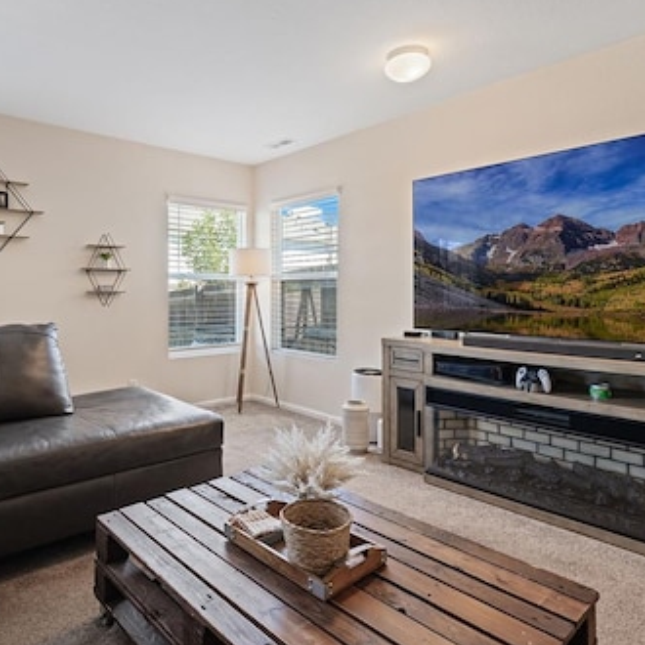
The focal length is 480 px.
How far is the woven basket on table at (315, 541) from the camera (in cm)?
127.9
